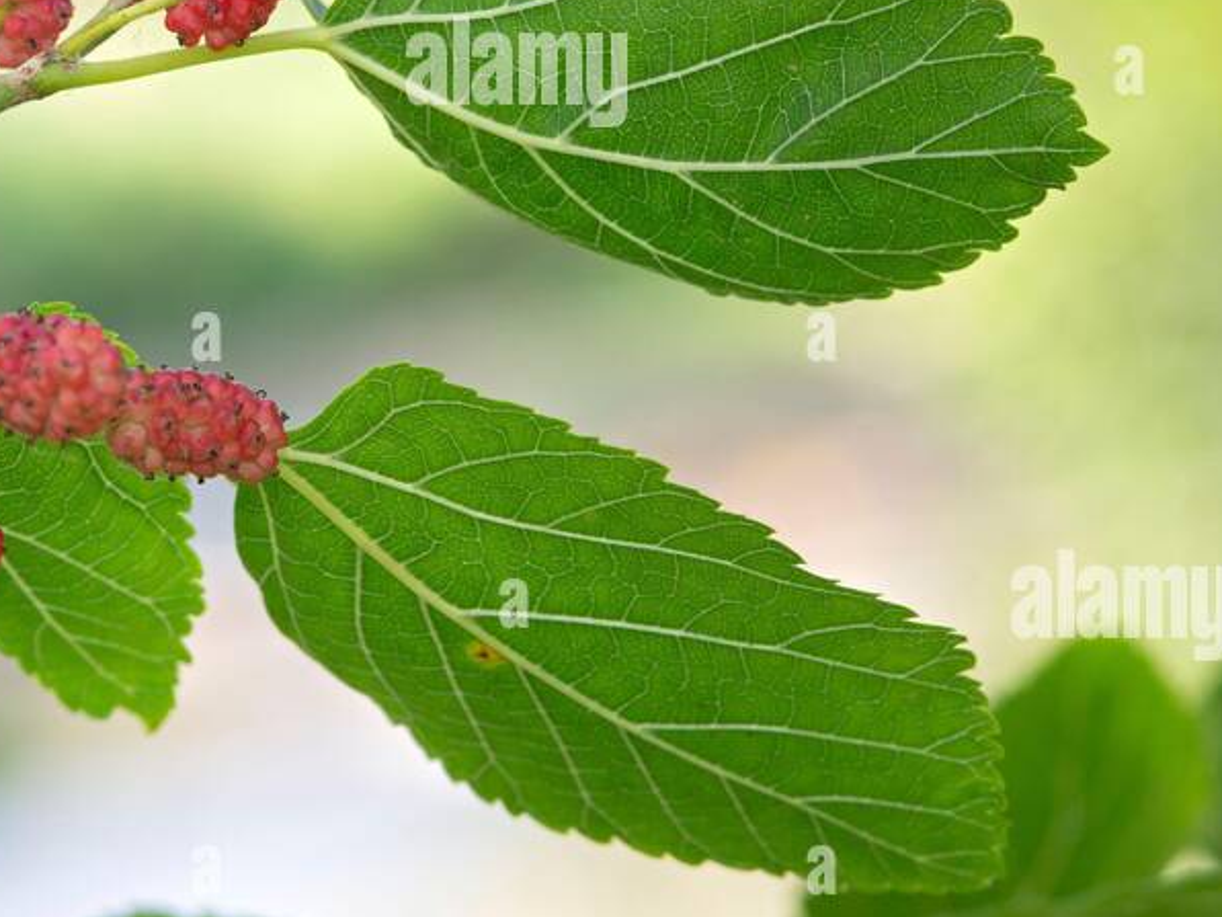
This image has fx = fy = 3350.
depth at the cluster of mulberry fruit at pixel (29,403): 10.7 inches
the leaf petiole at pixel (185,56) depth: 11.0 inches
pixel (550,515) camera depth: 11.4 inches
